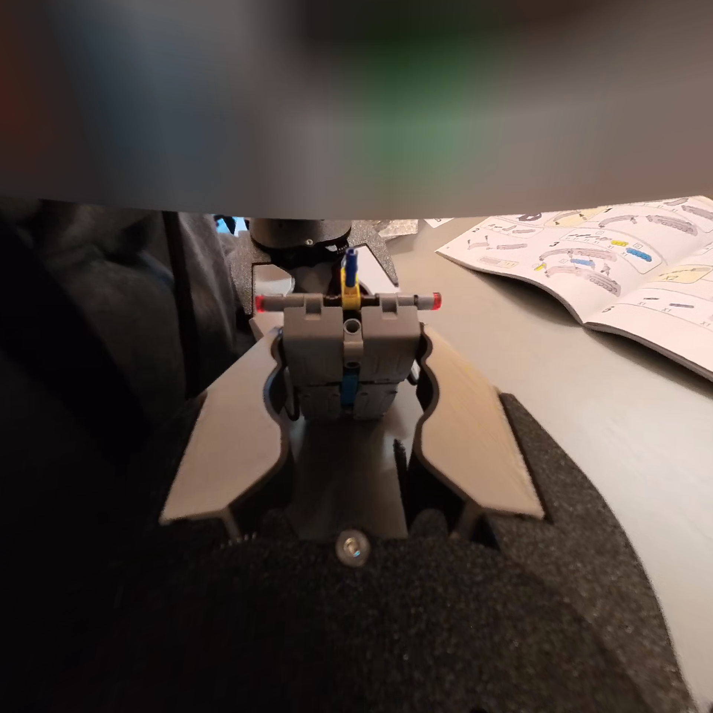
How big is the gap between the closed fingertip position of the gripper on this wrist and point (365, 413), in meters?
0.06

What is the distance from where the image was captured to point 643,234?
8.33 inches

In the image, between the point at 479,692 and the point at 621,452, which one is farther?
the point at 621,452

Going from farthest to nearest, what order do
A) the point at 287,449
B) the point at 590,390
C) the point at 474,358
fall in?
1. the point at 474,358
2. the point at 590,390
3. the point at 287,449

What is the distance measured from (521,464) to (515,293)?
0.714 feet

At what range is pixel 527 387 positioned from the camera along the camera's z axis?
0.19 meters

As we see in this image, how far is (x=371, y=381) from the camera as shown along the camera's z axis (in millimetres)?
148

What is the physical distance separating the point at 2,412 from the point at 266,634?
0.400ft

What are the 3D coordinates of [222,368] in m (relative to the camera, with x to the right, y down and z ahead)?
(-0.100, 0.009, 0.222)

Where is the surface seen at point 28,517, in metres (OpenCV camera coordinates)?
(-0.116, 0.057, 0.106)

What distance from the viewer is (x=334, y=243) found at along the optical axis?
0.681ft

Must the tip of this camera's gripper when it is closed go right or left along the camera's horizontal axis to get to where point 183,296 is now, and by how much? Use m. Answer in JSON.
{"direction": "left", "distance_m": 0.100}

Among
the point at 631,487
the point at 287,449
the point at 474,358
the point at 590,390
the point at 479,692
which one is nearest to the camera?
the point at 479,692

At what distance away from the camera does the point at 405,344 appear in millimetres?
124

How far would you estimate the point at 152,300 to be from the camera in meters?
0.15

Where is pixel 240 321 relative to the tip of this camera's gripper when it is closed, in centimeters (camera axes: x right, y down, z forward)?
(-11.9, -2.1, 15.6)

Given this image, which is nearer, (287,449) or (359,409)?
(287,449)

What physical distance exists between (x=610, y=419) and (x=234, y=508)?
19.0cm

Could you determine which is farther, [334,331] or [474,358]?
[474,358]

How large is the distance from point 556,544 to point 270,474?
59mm

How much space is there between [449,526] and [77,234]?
170mm

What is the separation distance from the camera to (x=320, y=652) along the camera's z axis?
1.60 inches

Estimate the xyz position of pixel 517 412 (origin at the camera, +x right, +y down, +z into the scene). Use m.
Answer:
(0.045, 0.016, 0.084)

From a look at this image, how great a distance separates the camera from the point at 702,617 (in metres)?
0.11

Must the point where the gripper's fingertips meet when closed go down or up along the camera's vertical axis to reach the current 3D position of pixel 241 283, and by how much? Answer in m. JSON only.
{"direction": "up", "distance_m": 0.031}

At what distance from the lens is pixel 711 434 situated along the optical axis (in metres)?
0.14

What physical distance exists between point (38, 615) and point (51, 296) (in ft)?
0.39
